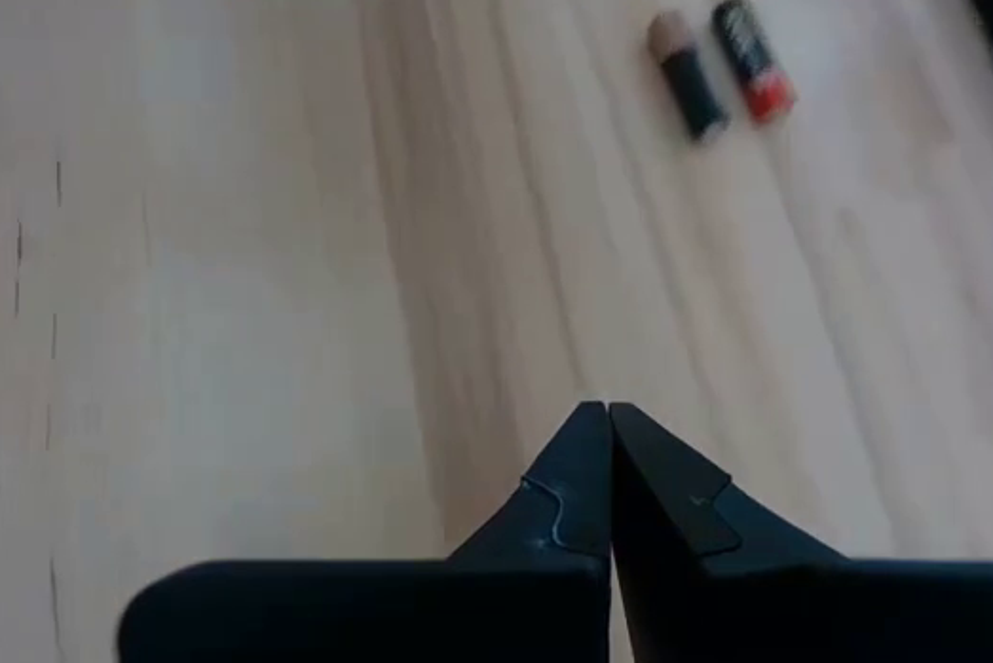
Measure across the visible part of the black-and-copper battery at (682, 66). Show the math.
Real size ≈ 5.1 cm
Edges: (658, 16), (717, 136)
Size in pixels = √((717 − 658)² + (136 − 16)²) = 134 px
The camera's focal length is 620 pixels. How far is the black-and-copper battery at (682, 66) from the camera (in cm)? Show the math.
Distance = focal length × real size ÷ size in pixels = 620 × 5.1 ÷ 134 = 23.6 cm
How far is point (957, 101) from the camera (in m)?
0.26
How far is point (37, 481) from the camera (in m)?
0.16
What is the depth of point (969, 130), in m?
0.26
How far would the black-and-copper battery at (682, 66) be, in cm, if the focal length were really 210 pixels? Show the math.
Distance = focal length × real size ÷ size in pixels = 210 × 5.1 ÷ 134 = 8.0 cm
